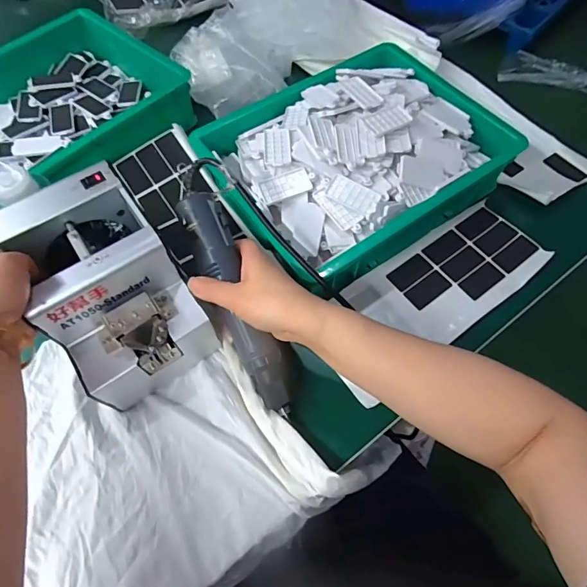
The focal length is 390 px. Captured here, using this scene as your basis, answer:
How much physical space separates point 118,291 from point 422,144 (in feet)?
1.217

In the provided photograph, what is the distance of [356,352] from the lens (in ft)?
1.105

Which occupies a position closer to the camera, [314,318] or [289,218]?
[314,318]

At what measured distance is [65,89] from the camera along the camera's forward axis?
0.594 metres

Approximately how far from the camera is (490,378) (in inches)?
12.01

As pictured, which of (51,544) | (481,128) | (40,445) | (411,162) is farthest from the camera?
(481,128)

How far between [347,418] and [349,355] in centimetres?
10.3

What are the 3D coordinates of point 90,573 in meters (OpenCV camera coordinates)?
(-0.181, 0.249, 0.348)

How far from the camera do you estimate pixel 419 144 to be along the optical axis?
45.9 centimetres

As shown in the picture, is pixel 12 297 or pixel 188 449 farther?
pixel 188 449

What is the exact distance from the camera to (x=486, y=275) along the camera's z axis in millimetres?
483

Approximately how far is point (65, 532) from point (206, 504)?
0.430 ft

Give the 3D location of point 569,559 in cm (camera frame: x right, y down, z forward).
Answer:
(16.9, 16.2, 23.9)

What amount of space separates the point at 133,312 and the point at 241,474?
0.617ft

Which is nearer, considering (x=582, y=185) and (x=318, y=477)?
(x=318, y=477)

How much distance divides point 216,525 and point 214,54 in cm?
61.4

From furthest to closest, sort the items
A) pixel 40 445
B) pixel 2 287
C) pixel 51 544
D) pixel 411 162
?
1. pixel 411 162
2. pixel 40 445
3. pixel 51 544
4. pixel 2 287

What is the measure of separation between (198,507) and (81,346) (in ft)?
0.612

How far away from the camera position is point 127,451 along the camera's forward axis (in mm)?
394

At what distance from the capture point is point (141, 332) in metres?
0.353

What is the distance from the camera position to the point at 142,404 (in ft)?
1.363

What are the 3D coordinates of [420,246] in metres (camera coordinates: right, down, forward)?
(0.163, -0.060, 0.499)

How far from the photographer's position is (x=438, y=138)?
0.470 meters
